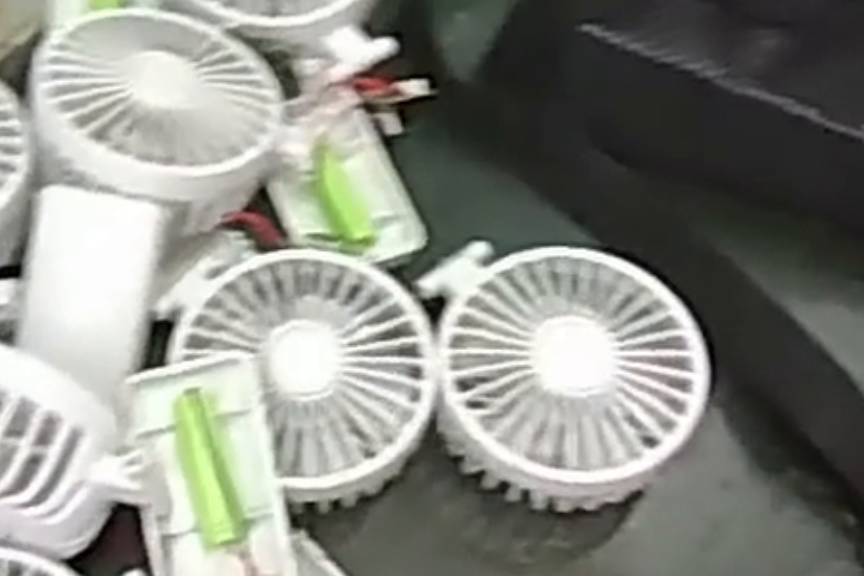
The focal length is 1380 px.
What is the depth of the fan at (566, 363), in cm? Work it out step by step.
Opposite edges: (438, 377), (711, 377)
Actual size ~ 9.5 cm
Apparent size = 711 - 438 = 273 px
Distance = focal length * actual size / apparent size = 1380 * 9.5 / 273 = 48.0 cm
